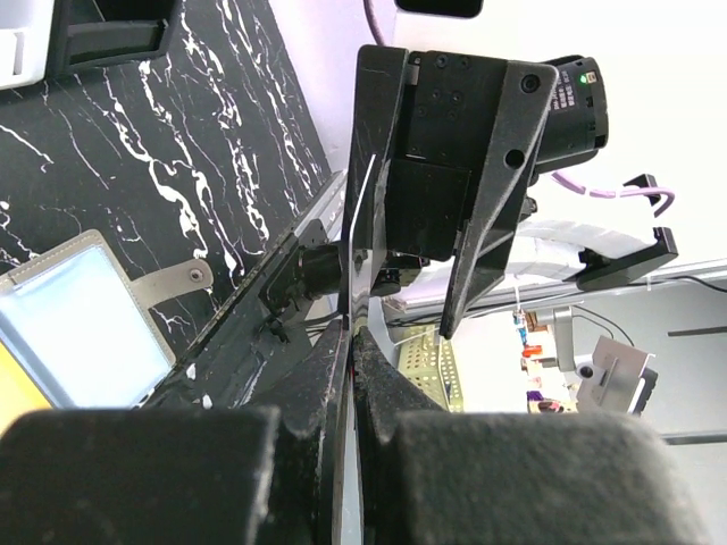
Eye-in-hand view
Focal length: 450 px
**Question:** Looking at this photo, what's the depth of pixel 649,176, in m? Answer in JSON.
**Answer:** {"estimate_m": 0.460}

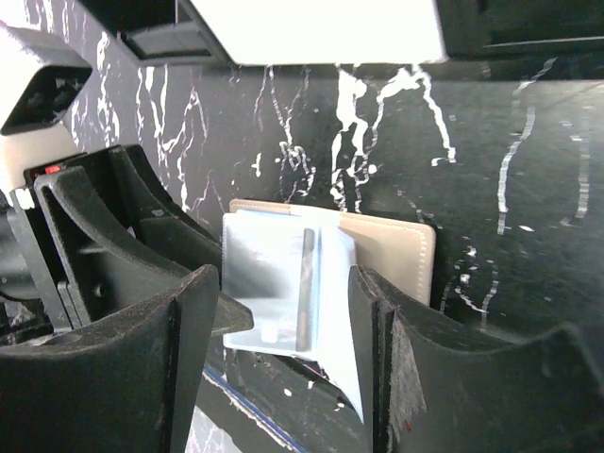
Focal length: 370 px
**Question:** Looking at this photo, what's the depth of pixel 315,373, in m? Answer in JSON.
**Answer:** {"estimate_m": 0.261}

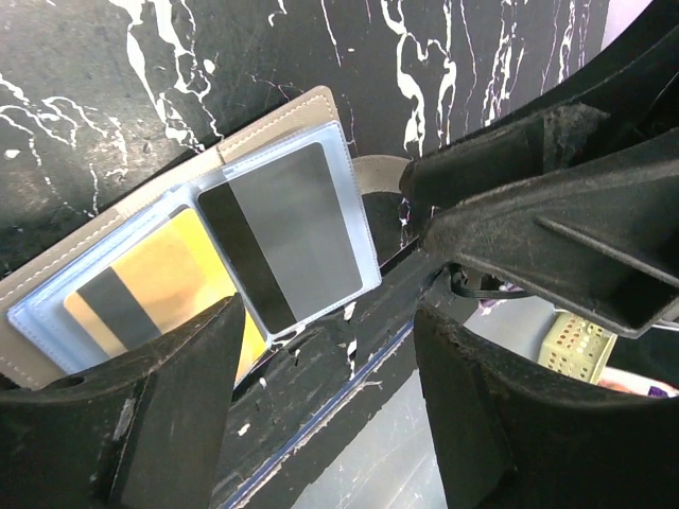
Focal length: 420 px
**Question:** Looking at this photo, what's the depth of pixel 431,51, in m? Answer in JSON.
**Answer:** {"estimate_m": 0.249}

